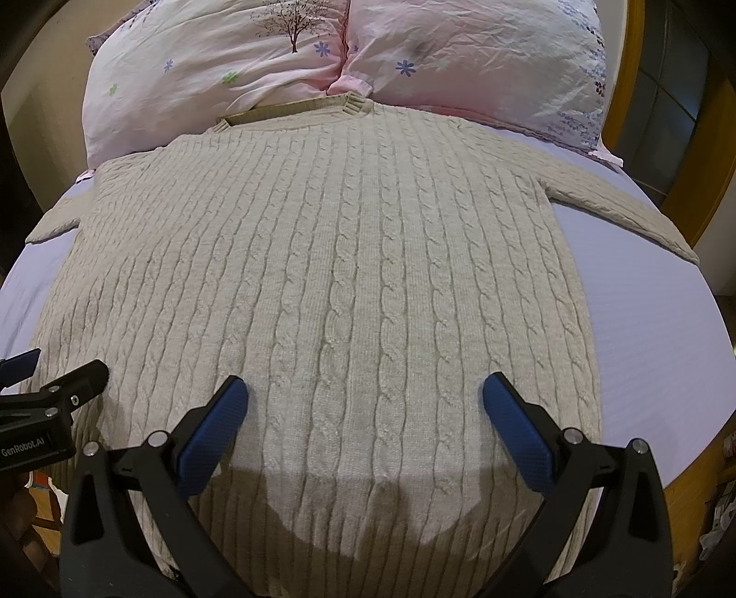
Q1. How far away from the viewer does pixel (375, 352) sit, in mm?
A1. 132 mm

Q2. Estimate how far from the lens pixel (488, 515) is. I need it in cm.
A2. 9.0 cm

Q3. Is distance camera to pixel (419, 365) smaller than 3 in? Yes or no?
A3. No

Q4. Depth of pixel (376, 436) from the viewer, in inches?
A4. 4.4 in

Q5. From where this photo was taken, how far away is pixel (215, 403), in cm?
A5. 9.3 cm

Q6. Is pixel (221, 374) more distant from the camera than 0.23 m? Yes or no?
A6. No

